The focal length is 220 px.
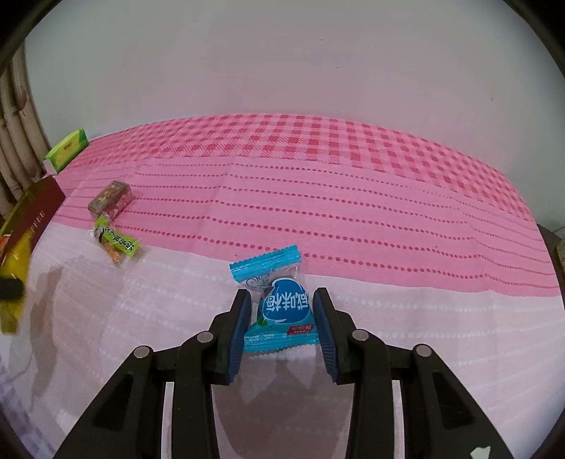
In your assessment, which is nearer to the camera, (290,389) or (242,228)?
(290,389)

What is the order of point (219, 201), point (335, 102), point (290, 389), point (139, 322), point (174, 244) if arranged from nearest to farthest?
point (290, 389) → point (139, 322) → point (174, 244) → point (219, 201) → point (335, 102)

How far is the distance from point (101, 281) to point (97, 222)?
6.2cm

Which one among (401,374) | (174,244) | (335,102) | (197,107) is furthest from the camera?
(197,107)

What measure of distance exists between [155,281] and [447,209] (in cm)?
27.0

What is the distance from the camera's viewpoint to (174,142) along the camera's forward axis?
27.4 cm

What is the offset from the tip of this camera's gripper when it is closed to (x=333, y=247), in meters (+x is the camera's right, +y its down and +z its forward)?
(0.036, -0.031, 0.021)

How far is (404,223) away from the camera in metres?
0.163

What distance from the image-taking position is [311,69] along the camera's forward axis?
0.248 metres

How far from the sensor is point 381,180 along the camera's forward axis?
0.652 ft

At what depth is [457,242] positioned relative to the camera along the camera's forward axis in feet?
0.489

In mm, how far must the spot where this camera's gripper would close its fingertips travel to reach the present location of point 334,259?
45

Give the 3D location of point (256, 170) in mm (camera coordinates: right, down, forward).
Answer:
(-26, -69, 211)

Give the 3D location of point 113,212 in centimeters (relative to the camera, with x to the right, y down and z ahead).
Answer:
(-17.3, -2.8, 17.3)

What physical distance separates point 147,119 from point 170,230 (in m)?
0.380

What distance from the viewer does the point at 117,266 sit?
0.143 meters

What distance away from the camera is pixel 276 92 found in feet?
0.943

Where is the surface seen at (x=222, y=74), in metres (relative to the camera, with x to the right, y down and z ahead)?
(-0.098, -0.274, 0.275)

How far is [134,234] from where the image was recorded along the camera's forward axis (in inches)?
6.44

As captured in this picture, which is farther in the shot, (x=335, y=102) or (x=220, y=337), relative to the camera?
(x=335, y=102)

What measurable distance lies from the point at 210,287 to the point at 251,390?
0.069 meters

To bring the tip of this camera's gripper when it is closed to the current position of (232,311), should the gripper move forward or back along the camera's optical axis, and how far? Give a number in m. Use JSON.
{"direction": "back", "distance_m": 0.036}

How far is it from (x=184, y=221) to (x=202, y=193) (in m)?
0.036

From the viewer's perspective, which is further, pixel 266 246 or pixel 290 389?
pixel 266 246

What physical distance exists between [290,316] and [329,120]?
29.7cm

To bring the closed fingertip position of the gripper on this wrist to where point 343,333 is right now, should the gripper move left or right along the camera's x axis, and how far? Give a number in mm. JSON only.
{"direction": "right", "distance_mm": 24}

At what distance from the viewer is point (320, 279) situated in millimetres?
136
